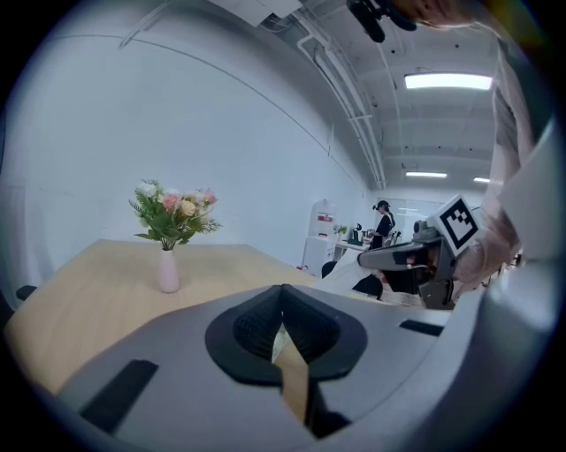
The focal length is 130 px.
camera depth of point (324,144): 1705 millimeters
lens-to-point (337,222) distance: 2251 millimeters
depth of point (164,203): 233 millimeters
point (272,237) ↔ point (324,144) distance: 1520 millimeters
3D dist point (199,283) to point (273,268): 353 millimeters
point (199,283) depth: 372 millimeters
